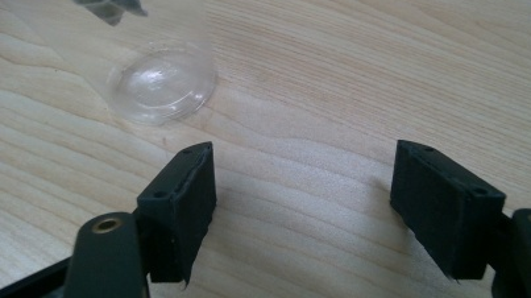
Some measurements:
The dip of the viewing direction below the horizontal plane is 61°.
